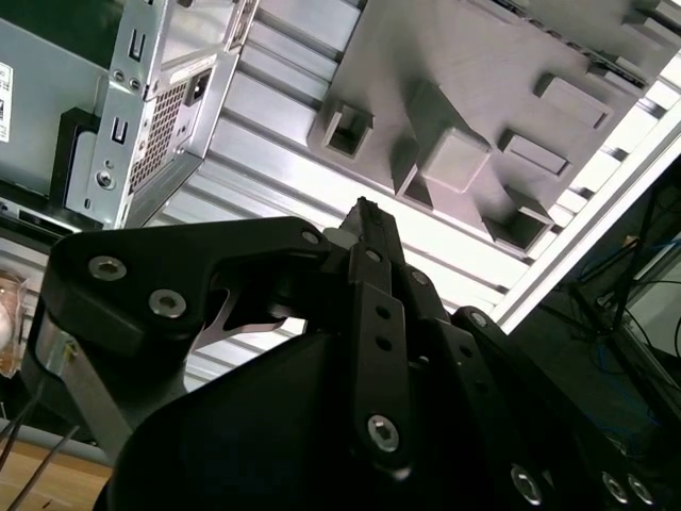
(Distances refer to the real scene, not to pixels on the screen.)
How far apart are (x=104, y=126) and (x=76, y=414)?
0.141m

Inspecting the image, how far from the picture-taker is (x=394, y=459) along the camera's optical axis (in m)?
0.061

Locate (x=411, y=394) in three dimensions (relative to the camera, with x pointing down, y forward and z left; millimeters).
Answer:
(25, 75, -13)

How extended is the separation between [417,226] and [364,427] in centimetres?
34.2

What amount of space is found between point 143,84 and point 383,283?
0.442 feet

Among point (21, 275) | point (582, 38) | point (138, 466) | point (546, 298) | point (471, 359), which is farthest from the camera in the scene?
point (546, 298)

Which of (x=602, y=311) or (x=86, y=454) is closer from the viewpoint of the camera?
(x=86, y=454)

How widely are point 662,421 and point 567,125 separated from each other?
0.909m

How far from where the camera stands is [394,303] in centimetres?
9.9

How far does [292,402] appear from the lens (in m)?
0.070

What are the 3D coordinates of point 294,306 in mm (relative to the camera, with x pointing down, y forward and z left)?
(14, 111, 12)

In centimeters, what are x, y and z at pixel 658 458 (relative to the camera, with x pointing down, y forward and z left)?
(93.1, 189.1, -144.6)

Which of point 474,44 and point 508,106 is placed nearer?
point 474,44

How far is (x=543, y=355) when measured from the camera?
1545 mm

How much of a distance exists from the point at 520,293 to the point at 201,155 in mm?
335

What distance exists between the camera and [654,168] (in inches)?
13.93

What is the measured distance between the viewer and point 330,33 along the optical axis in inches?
12.24

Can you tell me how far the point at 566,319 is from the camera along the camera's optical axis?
1168 mm

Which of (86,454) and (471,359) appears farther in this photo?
(86,454)

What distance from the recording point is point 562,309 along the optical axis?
4.519 feet

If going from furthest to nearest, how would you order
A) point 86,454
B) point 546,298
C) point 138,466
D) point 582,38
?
point 546,298
point 86,454
point 582,38
point 138,466

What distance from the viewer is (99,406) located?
0.070 meters

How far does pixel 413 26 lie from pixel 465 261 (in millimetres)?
216
